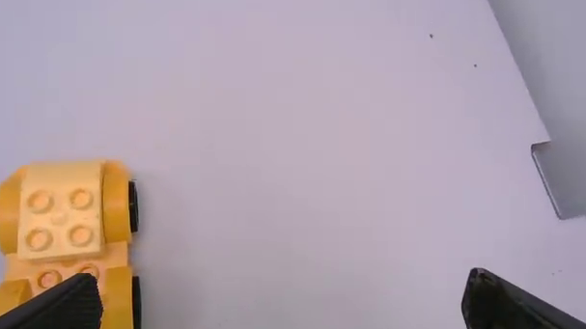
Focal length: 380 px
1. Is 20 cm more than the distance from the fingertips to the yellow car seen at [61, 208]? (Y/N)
Y
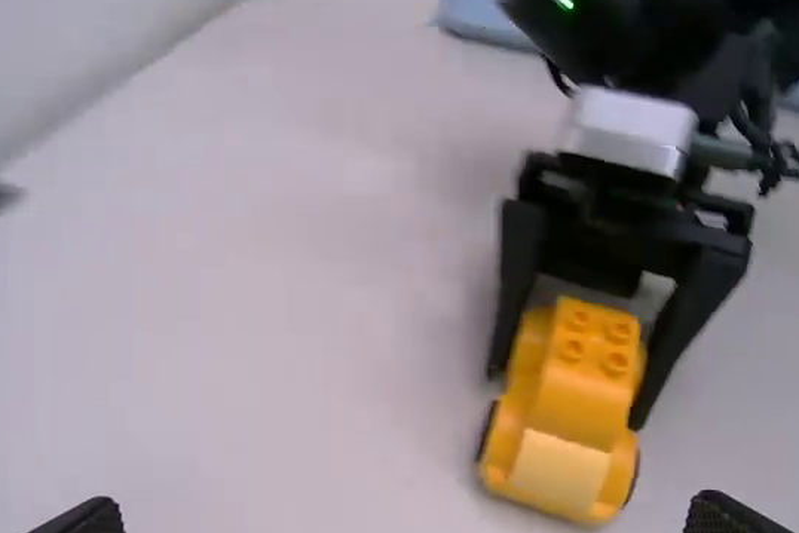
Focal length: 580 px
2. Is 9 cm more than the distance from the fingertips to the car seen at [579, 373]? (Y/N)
N
